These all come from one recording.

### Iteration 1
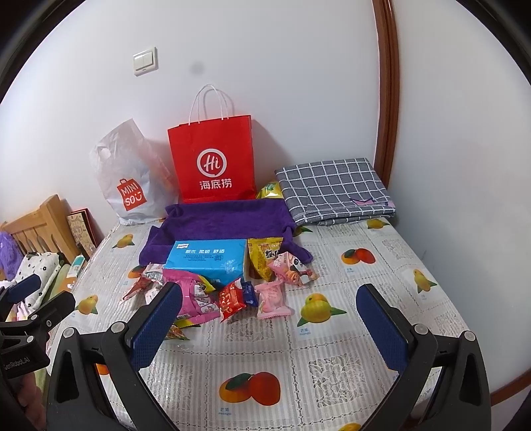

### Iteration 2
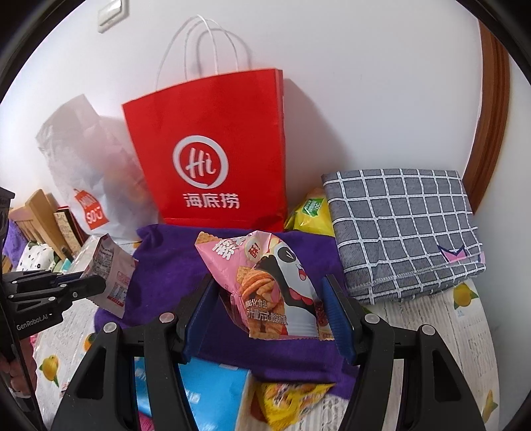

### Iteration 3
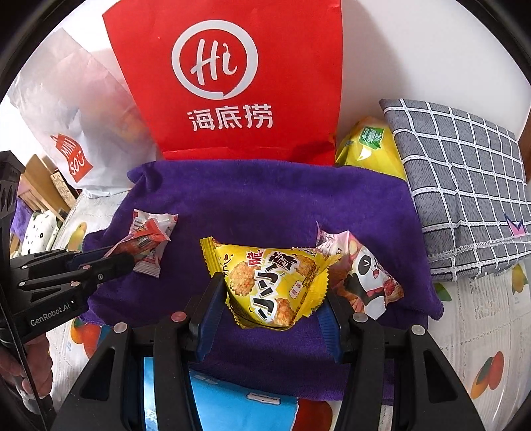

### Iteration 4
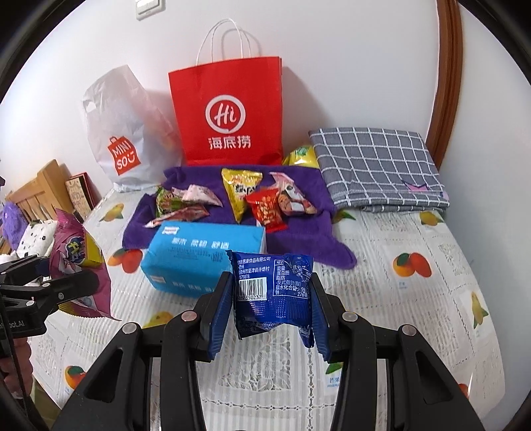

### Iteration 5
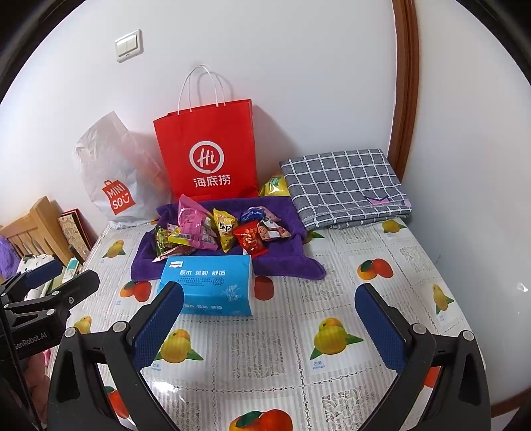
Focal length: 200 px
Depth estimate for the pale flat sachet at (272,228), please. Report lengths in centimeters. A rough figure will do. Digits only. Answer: 41
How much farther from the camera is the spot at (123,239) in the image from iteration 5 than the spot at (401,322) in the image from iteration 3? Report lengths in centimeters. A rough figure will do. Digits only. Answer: 33
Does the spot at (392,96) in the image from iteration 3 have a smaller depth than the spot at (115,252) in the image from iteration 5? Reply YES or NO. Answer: YES
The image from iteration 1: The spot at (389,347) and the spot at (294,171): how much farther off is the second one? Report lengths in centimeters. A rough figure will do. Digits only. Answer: 56
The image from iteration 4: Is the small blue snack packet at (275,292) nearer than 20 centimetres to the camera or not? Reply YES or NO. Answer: YES
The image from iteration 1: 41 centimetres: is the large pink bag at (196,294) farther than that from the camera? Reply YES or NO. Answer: NO
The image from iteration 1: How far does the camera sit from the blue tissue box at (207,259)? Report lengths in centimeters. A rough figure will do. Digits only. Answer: 35
